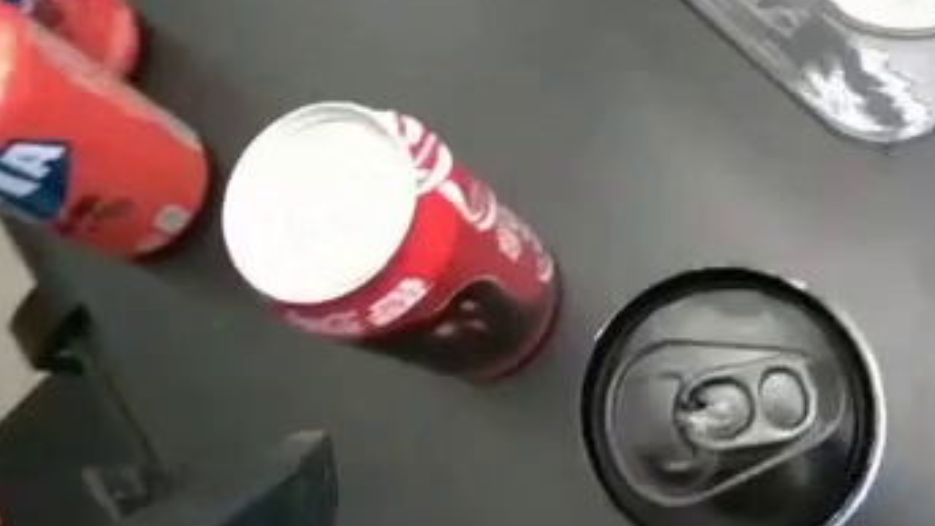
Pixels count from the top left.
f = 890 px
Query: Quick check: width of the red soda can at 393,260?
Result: About 6.1 cm.
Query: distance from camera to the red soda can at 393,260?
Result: About 22.2 cm.
